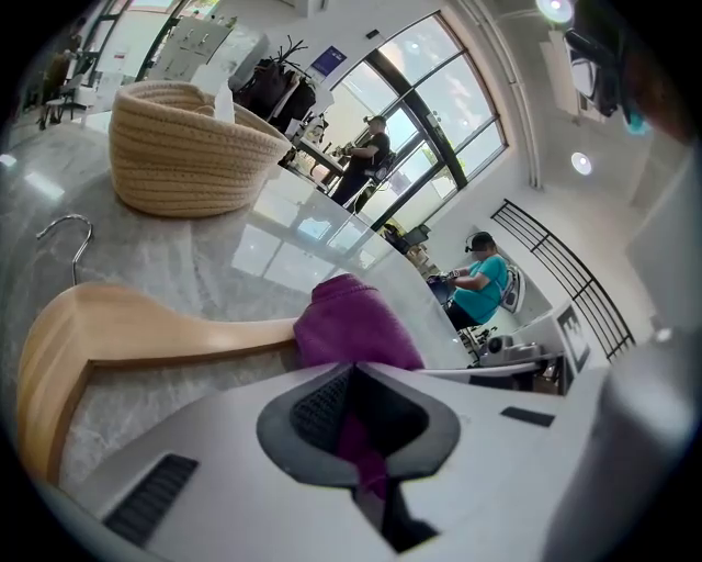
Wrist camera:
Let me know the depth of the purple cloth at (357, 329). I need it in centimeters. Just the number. 11.9
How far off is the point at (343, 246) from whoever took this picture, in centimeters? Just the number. 32.8
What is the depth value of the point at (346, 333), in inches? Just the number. 4.7
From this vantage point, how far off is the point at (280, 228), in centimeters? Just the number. 20.9
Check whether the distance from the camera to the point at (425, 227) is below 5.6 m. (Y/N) Y
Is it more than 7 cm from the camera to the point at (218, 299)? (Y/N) Y
